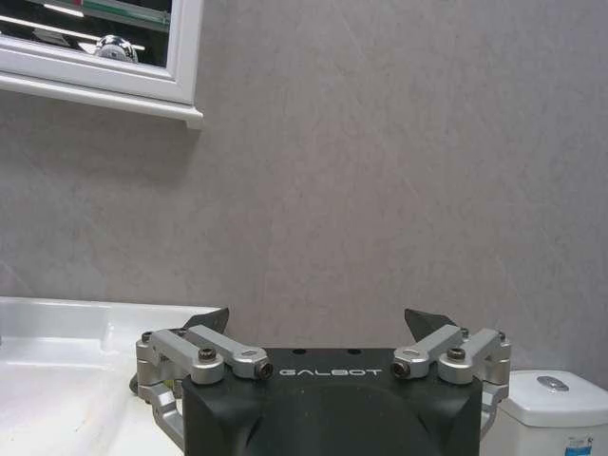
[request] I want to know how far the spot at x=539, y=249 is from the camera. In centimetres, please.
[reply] 98.4 centimetres
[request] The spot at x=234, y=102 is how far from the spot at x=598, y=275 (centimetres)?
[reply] 110.9 centimetres
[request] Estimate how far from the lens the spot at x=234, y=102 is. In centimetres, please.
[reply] 75.6 centimetres
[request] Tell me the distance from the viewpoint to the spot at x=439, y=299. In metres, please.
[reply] 0.932 metres
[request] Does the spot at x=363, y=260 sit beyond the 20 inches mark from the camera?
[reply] yes
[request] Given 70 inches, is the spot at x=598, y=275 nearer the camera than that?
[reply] yes
